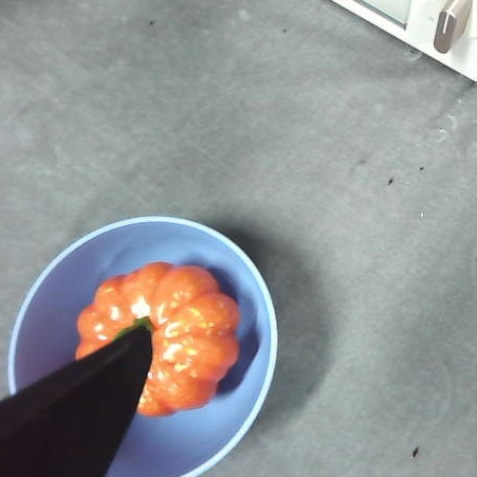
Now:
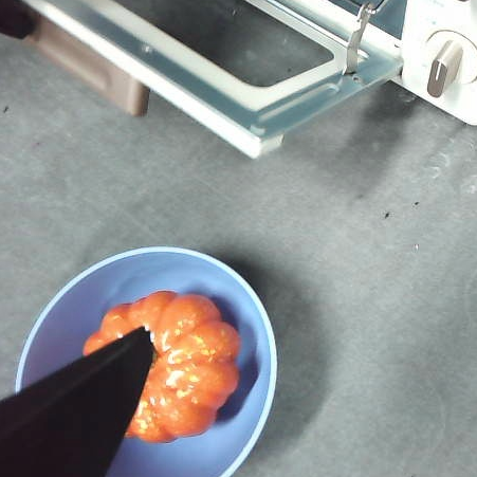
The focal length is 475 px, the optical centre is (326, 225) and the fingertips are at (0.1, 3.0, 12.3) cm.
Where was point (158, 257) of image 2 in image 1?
[151, 227]
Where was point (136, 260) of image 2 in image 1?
[129, 231]
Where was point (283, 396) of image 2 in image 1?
[285, 368]
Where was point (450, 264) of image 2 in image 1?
[456, 232]
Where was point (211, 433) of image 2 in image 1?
[211, 406]
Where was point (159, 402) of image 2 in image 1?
[156, 376]
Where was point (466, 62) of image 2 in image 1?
[476, 14]
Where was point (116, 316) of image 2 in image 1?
[110, 289]
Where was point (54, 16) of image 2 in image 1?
out of view
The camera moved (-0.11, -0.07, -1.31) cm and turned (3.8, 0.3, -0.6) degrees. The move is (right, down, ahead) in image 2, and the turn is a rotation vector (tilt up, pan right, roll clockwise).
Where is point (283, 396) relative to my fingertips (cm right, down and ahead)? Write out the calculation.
Match in image 1: (285, 368)
Lens distortion: small
Corrected for the turn = (285, 368) rotated by (-3.8, -0.3, 0.6) degrees = (280, 403)
Shift in y = 403 - 396 = 7 px, too small to triangulate
Depth ≈ 29.2 cm
Right of the camera = (x - centre x) * depth / focal length = (283 - 326) * 29.2 / 475 = -2.6 cm
Down from the camera = (y - centre y) * depth / focal length = (396 - 225) * 29.2 / 475 = 10.5 cm
Offset = (right, down, depth) - fingertips = (-2.6, 10.5, 29.2) - (0.1, 3.0, 12.3) = (-2.7, 7.5, 16.9) cm
If I closed now, would that point be between the fingertips? no
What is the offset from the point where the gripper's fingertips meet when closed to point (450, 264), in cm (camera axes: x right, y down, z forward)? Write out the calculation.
Match in image 1: (456, 232)
Lens distortion: small
Corrected for the turn = (456, 232) rotated by (-3.8, -0.3, 0.6) degrees = (454, 265)
Shift in x = 454 - 450 = 4 px, too small to triangulate
Depth ≈ 31.6 cm
Right of the camera = (x - centre x) * depth / focal length = (450 - 326) * 31.6 / 475 = 8.2 cm
Down from the camera = (y - centre y) * depth / focal length = (264 - 225) * 31.6 / 475 = 2.6 cm
Offset = (right, down, depth) - fingertips = (8.2, 2.6, 31.6) - (0.1, 3.0, 12.3) = (8.1, -0.4, 19.3) cm
If I closed now, would that point be between the fingertips? no
